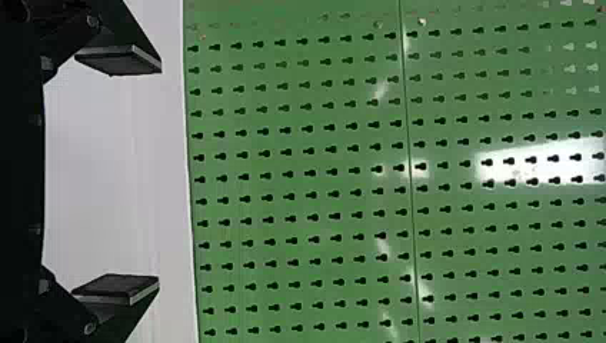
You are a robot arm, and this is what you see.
Please report the distance between the lens and the point at 385,132.
About 27.4 in.

So how far is the point at 220,327 from the point at 385,132?
They're about 22.8 in apart.

How far does the camera sit from the point at 326,47?
Somewhere near 27.6 in.

